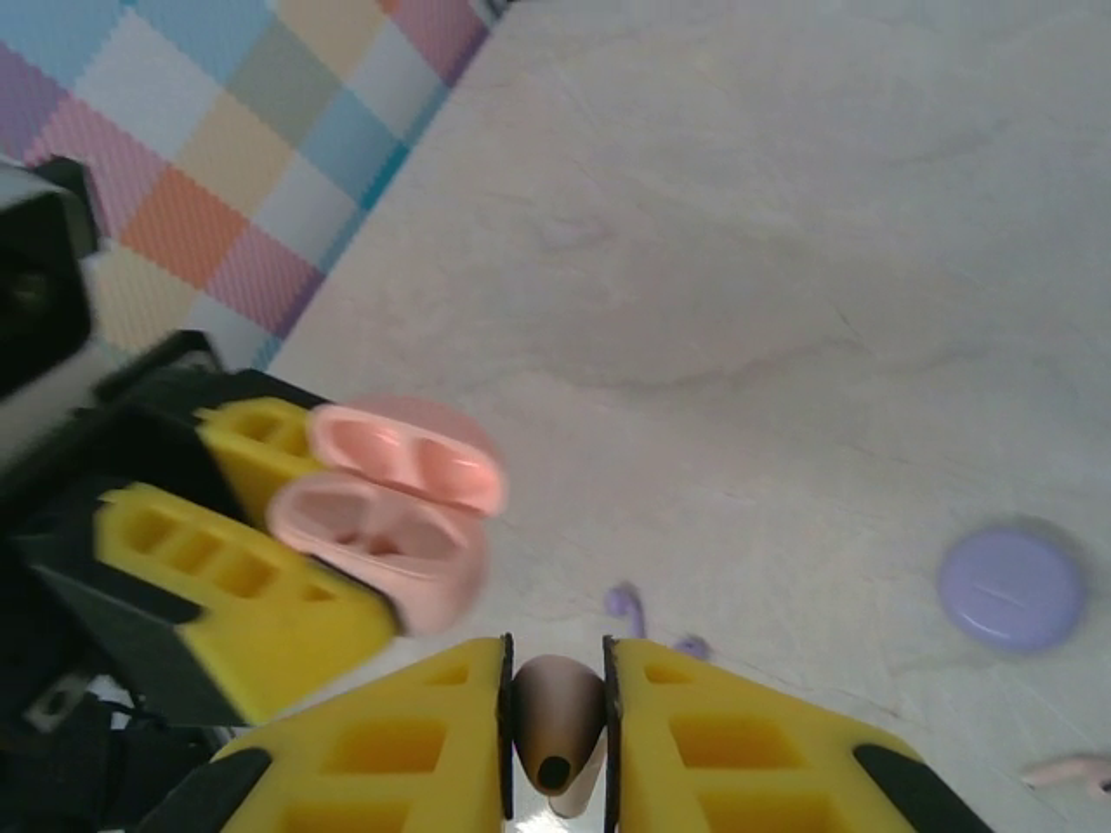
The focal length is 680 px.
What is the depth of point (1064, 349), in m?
0.310
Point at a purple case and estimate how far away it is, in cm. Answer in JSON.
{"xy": [1012, 589], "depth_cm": 26.7}
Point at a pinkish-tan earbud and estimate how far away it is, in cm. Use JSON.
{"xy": [556, 703], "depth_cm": 8.2}
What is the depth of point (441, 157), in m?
0.684
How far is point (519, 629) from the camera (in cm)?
40.8
